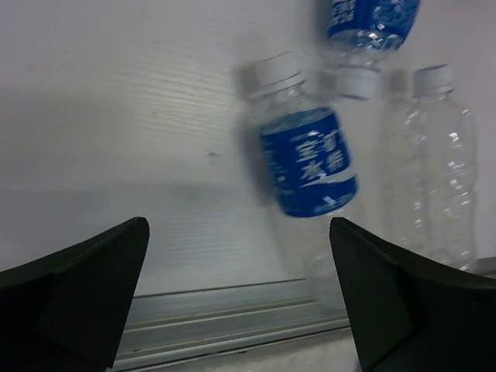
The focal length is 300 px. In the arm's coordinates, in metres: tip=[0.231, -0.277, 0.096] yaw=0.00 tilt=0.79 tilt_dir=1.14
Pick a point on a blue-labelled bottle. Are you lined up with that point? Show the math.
Blue-labelled bottle: at (305, 149)
Going straight down, the gripper lands at: (195, 190)
Gap right in the picture ~ 0.064 m
Gap up in the picture ~ 0.032 m
Picture right, in the arm's axes = (cos(yaw), sin(yaw)) = (cos(0.00), sin(0.00)) = (1.000, 0.000)
Picture up, in the arm's axes = (-sin(yaw), cos(yaw)) = (0.000, 1.000)
Move = gap right * picture right + gap up * picture up = 0.064 * (1.000, 0.000) + 0.032 * (0.000, 1.000) = (0.064, 0.032) m
Target = tip + move = (0.231, -0.277) + (0.064, 0.032) = (0.295, -0.245) m
Length of the move = sqrt(0.064**2 + 0.032**2) = 0.072 m
Lined up (within 0.02 m)? 0.072 >= 0.02, so no
